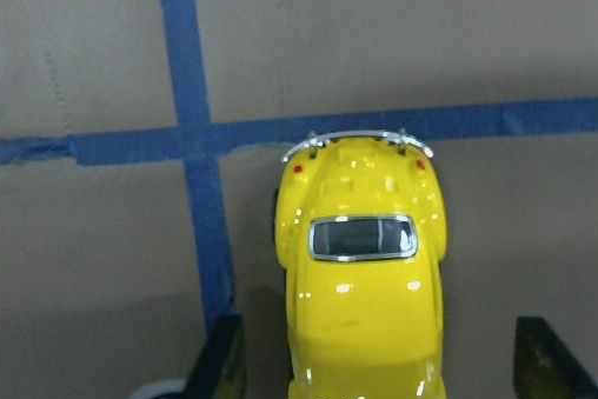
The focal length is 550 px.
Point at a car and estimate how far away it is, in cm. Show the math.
Location: (360, 296)
Opposite edges: (287, 278), (441, 276)
Apparent size = sqrt((441 - 287)**2 + (278 - 276)**2) = 154 px
Real size ~ 4.0 cm
Distance = focal length * real size / apparent size = 550 * 4.0 / 154 = 14.3 cm
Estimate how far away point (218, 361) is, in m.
0.127
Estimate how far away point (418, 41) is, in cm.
15.9
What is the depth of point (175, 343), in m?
0.176
